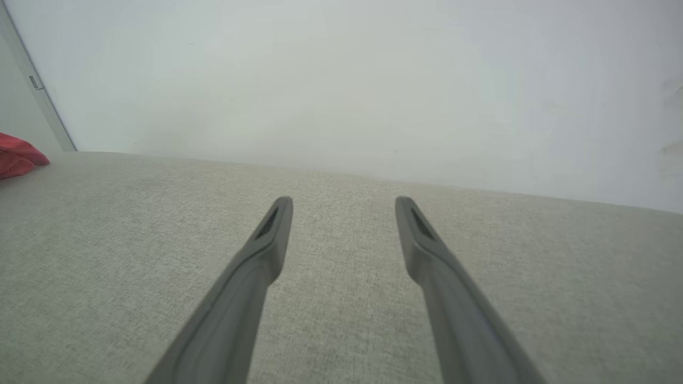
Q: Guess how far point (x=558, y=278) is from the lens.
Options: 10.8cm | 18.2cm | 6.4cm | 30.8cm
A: 18.2cm
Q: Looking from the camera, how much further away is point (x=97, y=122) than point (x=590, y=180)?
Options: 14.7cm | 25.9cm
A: 25.9cm
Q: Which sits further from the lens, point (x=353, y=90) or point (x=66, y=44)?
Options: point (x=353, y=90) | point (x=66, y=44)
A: point (x=66, y=44)
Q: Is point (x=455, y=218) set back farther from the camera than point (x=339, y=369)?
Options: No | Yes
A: Yes
